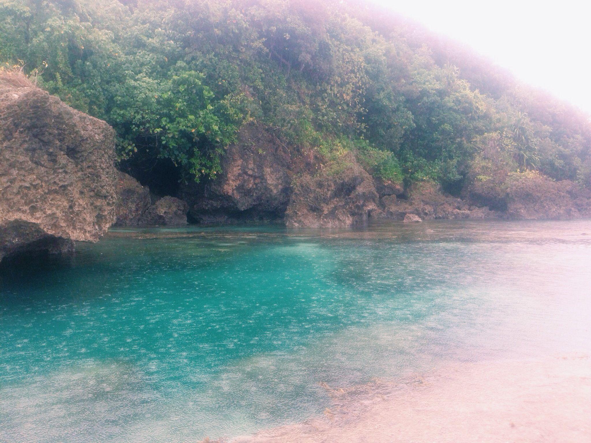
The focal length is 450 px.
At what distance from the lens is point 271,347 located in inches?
198

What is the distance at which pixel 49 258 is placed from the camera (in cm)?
1016

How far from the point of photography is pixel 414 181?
25.7 metres

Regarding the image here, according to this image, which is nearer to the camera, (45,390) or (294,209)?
(45,390)

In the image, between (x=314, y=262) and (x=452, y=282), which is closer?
(x=452, y=282)

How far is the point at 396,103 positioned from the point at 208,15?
12462mm

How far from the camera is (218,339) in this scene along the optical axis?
5305mm

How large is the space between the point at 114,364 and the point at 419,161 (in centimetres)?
2468

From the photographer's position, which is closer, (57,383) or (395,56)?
(57,383)

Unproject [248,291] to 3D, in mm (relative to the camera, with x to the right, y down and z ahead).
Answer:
(-793, 1185, 7574)

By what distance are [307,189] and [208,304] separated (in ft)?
43.3

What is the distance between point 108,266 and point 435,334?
6.97m

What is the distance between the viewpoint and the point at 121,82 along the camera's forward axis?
17422 millimetres

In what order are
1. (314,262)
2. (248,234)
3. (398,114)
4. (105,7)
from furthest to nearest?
(398,114) > (105,7) > (248,234) > (314,262)

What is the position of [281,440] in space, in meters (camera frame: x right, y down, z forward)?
(-0.10, 1.61, 3.27)

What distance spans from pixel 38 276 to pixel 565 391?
8.61 metres

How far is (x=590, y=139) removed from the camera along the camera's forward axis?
3067 centimetres

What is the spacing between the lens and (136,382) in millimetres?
4168

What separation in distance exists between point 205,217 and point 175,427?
17.7 m

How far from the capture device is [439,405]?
3.72 meters

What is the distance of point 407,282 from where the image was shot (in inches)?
319

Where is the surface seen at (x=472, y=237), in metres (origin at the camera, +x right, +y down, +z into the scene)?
(5.70, 0.53, 14.38)

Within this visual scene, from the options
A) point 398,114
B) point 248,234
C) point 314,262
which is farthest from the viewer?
point 398,114
